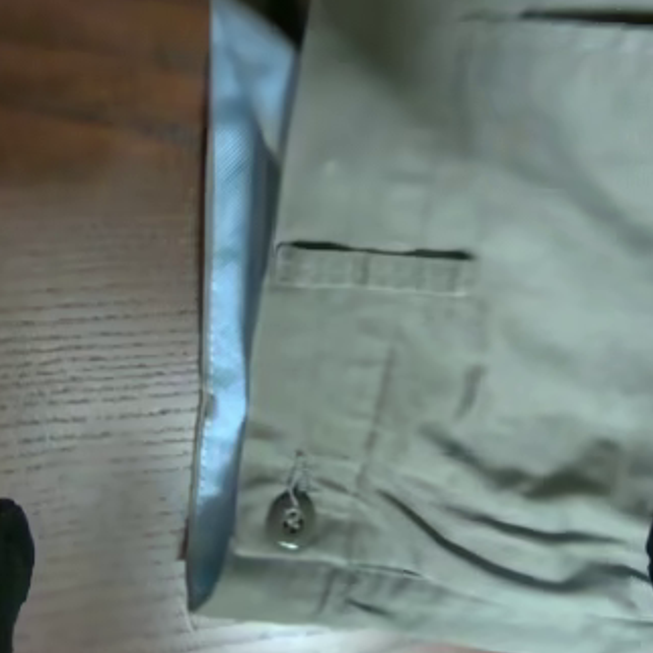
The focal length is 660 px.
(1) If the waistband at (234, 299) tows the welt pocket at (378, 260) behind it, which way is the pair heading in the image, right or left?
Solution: Left
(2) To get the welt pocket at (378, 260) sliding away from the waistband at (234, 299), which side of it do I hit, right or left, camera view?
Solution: Left
